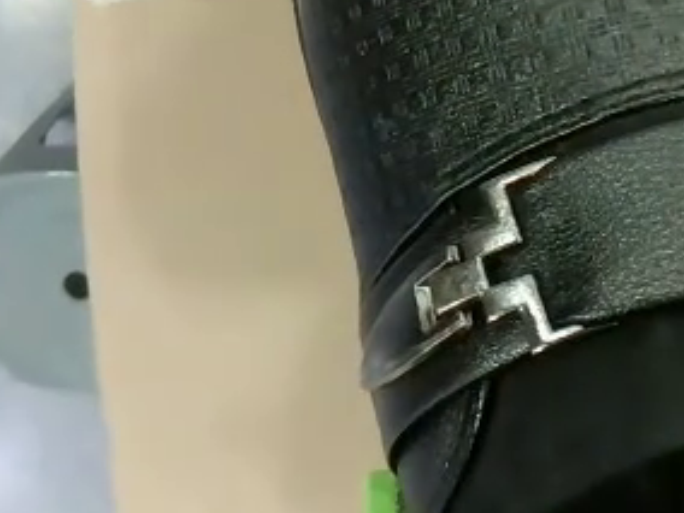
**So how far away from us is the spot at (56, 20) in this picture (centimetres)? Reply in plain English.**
The spot at (56, 20) lies at roughly 125.0 cm from the camera.

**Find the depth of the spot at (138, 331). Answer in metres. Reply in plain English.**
Measured from the camera, the spot at (138, 331) is 0.415 m away.

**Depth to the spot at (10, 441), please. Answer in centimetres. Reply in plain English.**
Along the camera's viewing axis, the spot at (10, 441) is 153.5 cm out.

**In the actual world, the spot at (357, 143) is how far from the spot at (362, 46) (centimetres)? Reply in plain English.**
The real-world distance between the spot at (357, 143) and the spot at (362, 46) is approximately 1.4 cm.

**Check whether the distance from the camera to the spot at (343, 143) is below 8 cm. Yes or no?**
No

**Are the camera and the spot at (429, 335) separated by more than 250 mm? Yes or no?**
No

